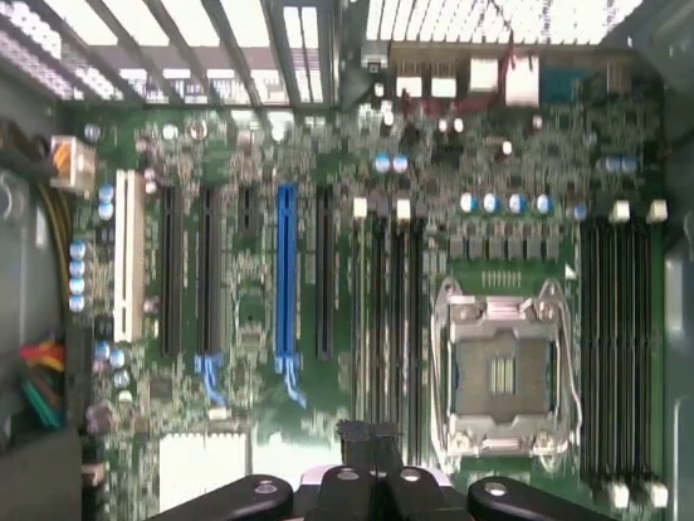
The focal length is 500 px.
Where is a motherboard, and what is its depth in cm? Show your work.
Pixel: (444, 276)
Opposite edges: (71, 311), (662, 305)
Span in the image = √((662 − 71)² + (311 − 305)²) = 591 px
Real span ≈ 32.2 cm
Distance = focal length × real span ÷ span in the image = 500 × 32.2 ÷ 591 = 27.2 cm
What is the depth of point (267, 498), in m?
0.095
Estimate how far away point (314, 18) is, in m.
0.179
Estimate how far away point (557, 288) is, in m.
0.269
